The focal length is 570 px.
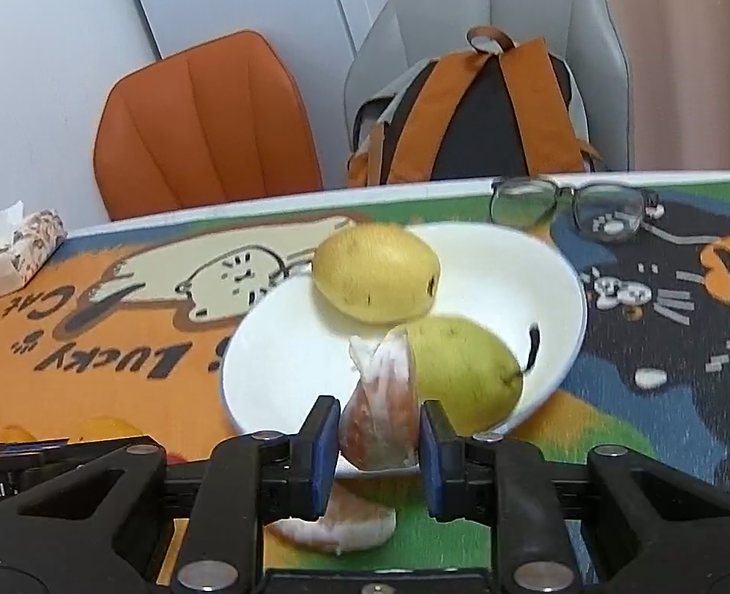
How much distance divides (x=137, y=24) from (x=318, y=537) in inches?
52.08

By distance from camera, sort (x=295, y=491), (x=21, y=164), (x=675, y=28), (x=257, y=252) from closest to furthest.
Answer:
1. (x=295, y=491)
2. (x=257, y=252)
3. (x=21, y=164)
4. (x=675, y=28)

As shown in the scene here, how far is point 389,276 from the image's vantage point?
33.4 cm

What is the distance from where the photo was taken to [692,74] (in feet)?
4.08

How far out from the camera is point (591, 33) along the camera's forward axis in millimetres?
671

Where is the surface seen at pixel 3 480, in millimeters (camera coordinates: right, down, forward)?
(-100, 52, 129)

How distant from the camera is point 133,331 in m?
0.47

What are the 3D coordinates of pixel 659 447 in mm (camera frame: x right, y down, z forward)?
(138, 72, 239)

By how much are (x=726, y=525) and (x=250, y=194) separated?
119.2cm

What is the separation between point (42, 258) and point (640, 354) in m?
0.72

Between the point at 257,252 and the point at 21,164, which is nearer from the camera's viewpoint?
the point at 257,252

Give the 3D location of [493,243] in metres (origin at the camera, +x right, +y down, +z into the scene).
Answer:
(0.081, -0.033, 0.355)

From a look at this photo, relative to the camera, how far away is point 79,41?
3.419ft

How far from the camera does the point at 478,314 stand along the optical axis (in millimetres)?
344

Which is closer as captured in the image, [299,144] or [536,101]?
[536,101]

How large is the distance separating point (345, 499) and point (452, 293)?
0.16m

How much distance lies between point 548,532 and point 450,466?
34mm

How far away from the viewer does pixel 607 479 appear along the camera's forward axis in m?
0.08

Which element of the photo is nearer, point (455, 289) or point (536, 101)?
point (455, 289)

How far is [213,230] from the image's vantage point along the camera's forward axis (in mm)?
606

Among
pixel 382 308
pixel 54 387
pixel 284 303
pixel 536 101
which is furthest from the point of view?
pixel 536 101

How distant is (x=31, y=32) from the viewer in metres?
0.93

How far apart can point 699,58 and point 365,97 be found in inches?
38.29
